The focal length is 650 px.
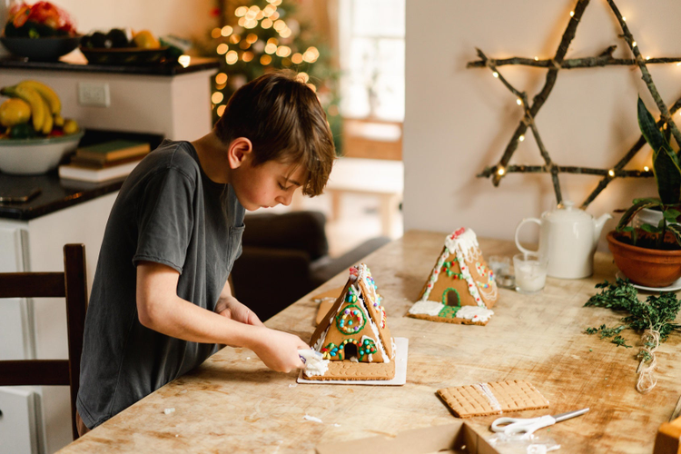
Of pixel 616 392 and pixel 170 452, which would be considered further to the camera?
pixel 616 392

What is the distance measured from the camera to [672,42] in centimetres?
165

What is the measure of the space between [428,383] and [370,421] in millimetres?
163

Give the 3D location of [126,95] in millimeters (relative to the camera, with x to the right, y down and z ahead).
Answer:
(-833, -511, 2516)

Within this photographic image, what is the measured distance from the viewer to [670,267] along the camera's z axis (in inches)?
59.1

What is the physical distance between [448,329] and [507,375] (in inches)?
8.9

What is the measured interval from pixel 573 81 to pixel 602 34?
0.14m

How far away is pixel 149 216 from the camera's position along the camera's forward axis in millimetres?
1038

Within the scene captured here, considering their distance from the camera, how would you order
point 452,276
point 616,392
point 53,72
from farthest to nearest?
point 53,72
point 452,276
point 616,392

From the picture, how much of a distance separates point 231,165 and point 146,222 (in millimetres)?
168

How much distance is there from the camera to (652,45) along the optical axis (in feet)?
5.49

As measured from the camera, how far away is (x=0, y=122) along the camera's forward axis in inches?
87.5

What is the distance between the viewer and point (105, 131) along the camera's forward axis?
101 inches

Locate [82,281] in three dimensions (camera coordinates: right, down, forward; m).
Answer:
(-0.51, 0.11, 1.28)

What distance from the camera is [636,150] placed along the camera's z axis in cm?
173

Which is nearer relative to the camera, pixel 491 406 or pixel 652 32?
pixel 491 406

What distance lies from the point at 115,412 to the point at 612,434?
85 centimetres

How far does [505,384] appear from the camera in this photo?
1.10 m

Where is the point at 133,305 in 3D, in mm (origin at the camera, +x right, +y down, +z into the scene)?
(-372, 141, 1156)

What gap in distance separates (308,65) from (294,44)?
8.0 inches

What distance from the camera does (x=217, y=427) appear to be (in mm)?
979

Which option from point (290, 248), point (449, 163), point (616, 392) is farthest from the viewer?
point (290, 248)

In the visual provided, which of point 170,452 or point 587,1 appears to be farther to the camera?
point 587,1
